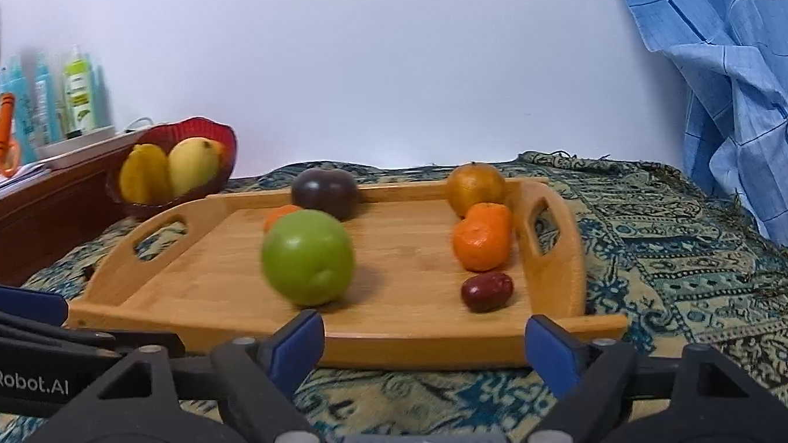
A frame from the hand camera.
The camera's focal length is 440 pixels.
What distance separates the patterned cloth at x=681, y=261 from the camera? Use m. Roughly is fine.
=> Approx. 0.30 metres
Tell me how far into the scene the tray at x=413, y=266 sits, measured from the camera. Use m. Roughly is fine.
=> Approx. 0.31 metres
What width must the gripper clear to close on the red date? Use m. Roughly is fine.
=> Approx. 0.03 metres
